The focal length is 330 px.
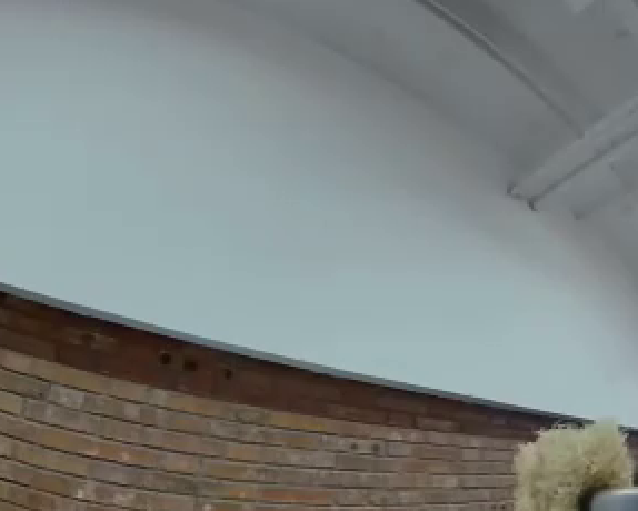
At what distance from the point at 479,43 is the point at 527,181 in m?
0.90

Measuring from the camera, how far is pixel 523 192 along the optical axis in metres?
1.99

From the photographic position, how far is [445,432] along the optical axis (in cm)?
118.1

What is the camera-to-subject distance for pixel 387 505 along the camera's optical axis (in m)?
0.97

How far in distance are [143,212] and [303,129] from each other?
0.73 meters

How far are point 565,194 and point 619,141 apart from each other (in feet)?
2.34

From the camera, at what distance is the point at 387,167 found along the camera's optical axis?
63.52 inches

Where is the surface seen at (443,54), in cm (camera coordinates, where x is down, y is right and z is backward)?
(-119.2, 61.8, -181.9)

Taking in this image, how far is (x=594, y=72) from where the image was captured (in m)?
1.62

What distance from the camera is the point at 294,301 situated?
3.694 feet

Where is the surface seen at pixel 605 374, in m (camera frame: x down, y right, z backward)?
(0.691, 1.826, -1.541)

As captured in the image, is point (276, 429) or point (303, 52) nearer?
point (276, 429)

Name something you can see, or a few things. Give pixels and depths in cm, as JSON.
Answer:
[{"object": "sponge", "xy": [572, 478], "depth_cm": 8.5}]

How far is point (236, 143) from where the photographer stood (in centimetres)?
136.7

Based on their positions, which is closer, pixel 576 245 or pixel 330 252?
pixel 330 252

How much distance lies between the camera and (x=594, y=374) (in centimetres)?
149.6

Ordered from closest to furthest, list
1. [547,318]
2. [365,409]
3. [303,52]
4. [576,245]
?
[365,409] < [547,318] < [303,52] < [576,245]

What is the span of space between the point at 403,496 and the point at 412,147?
1.66 m
